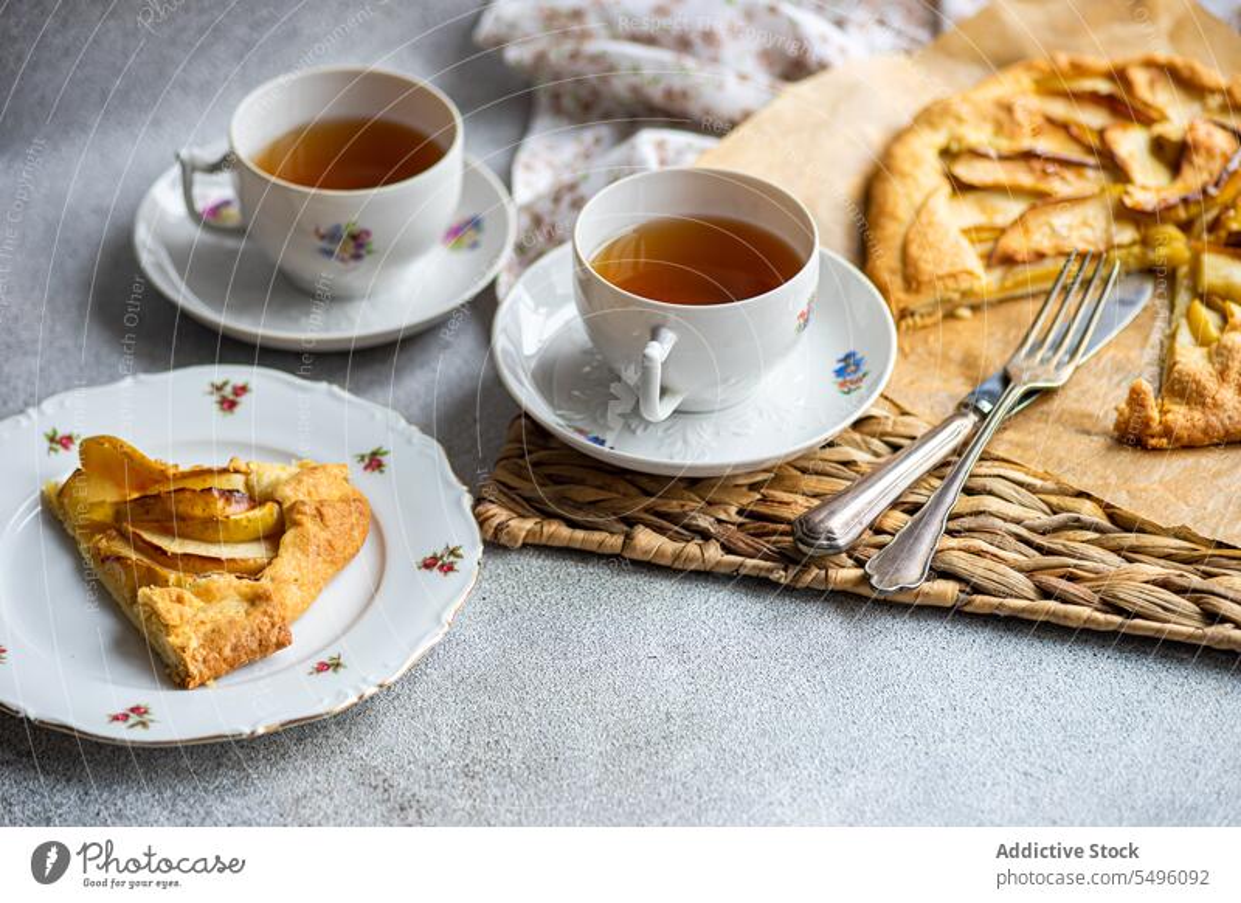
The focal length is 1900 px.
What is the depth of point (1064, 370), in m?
0.702
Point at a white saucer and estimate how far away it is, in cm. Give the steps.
Location: (706, 438)
Endpoints: (501, 376), (886, 382)
Size in the image = sqrt((886 - 501)**2 + (382 - 376)**2) = 385 px
True size ~ 13.7 cm
Distance = focal length * true size / size in the image = 1900 * 13.7 / 385 = 67.6 cm
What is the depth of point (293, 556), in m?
0.607
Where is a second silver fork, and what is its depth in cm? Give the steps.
Location: (1024, 377)
Endpoints: (881, 591), (1105, 259)
Size in the image = sqrt((1105 - 881)**2 + (591 - 259)**2) = 400 px
True size ~ 14.7 cm
Distance = focal length * true size / size in the image = 1900 * 14.7 / 400 = 69.8 cm
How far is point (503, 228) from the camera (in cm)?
77.1
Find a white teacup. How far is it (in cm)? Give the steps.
Location: (335, 216)
Endpoints: (183, 182), (459, 182)
Size in the image = 459 - 183 = 276 px
True size ~ 10.4 cm
Distance = focal length * true size / size in the image = 1900 * 10.4 / 276 = 71.6 cm
